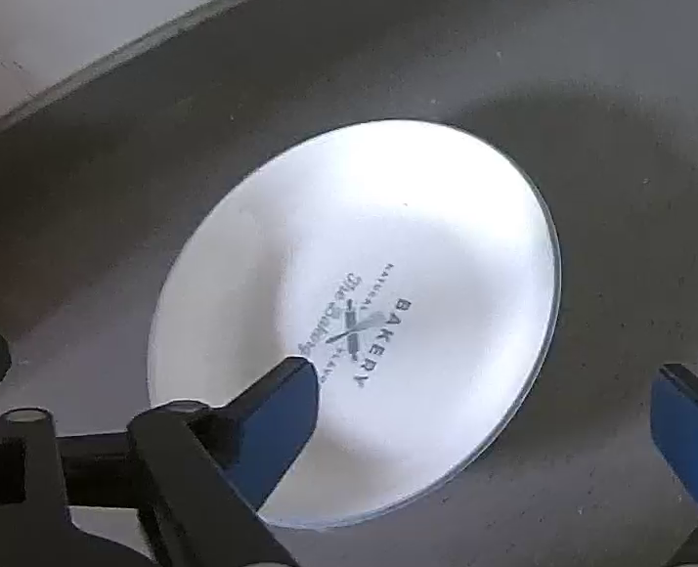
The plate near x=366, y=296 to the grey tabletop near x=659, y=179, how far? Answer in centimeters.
13.4 centimetres
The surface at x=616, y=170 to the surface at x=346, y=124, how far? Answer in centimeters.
14.9 centimetres
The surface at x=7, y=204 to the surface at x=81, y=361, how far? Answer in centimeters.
19.1 centimetres
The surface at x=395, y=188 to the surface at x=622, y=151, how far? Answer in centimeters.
10.2 centimetres
